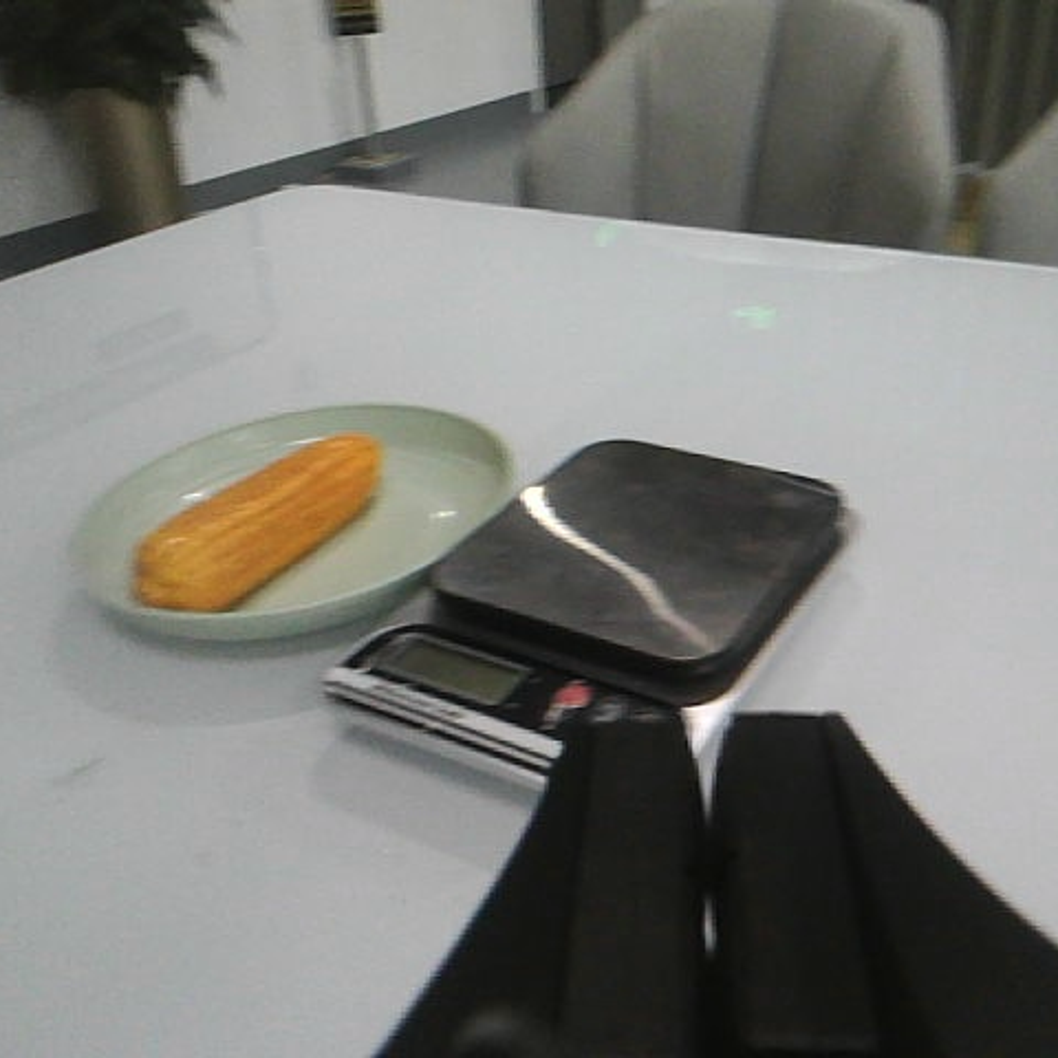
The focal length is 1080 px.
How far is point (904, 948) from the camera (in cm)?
7.6
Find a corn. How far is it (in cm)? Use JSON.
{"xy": [219, 549], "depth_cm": 45.7}
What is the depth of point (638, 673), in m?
0.393
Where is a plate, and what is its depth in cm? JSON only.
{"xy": [446, 479], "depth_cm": 56.1}
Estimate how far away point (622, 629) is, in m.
0.398
